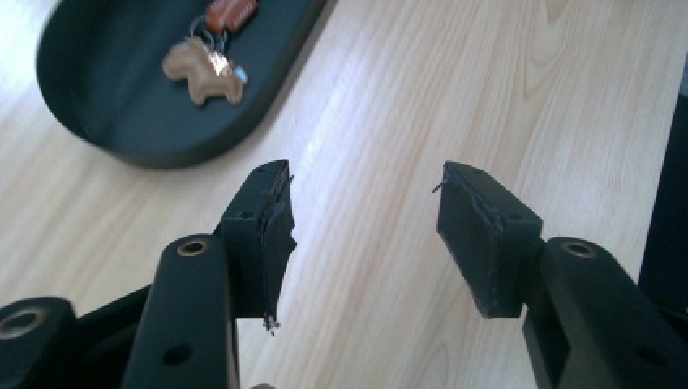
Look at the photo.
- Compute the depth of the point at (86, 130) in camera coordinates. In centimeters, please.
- 25 cm
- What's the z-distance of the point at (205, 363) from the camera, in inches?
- 2 in
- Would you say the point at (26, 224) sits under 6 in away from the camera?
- no
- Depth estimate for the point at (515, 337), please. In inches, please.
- 8 in
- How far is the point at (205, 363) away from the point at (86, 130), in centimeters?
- 26 cm
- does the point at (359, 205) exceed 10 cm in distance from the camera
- yes
